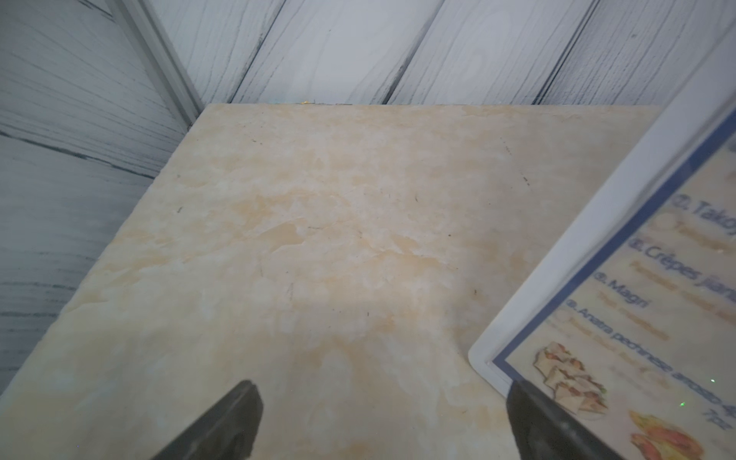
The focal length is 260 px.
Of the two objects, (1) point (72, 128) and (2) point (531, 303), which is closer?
(2) point (531, 303)

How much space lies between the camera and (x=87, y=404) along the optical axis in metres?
0.145

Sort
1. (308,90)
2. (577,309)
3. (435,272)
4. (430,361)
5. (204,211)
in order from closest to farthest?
(577,309) → (430,361) → (435,272) → (204,211) → (308,90)

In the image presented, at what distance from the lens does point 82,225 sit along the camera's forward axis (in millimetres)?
241

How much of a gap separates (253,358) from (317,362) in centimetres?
4.0

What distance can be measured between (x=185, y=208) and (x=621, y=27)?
523 mm

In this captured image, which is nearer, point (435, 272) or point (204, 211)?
point (435, 272)

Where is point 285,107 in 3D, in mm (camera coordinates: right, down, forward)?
(-118, -165, 332)

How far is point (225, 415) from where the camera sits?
75 mm

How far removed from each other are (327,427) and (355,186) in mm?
185

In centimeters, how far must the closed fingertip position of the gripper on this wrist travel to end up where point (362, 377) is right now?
6.5

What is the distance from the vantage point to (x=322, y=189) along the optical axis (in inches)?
9.83

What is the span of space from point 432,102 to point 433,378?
0.334m

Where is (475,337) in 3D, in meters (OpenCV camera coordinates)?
(0.066, 0.059, 0.174)

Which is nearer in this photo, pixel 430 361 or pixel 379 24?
pixel 430 361

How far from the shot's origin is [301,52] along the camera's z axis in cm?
31.0

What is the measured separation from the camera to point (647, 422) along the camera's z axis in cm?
10.6

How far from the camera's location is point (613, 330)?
10.5 cm

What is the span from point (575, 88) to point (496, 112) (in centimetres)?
11.9

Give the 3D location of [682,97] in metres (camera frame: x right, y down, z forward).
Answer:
(0.093, -0.042, 0.078)

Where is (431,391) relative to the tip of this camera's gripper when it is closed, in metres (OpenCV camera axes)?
(0.032, 0.031, 0.057)

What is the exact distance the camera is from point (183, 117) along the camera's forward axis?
0.344m

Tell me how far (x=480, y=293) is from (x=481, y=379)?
0.190 feet

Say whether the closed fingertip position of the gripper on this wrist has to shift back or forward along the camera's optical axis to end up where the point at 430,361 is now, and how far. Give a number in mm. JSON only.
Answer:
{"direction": "forward", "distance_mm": 67}

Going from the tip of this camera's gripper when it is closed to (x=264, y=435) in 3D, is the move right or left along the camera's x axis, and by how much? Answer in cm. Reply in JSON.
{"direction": "left", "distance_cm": 6.0}

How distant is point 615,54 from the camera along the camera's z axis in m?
0.331

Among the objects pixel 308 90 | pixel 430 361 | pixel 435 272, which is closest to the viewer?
pixel 430 361
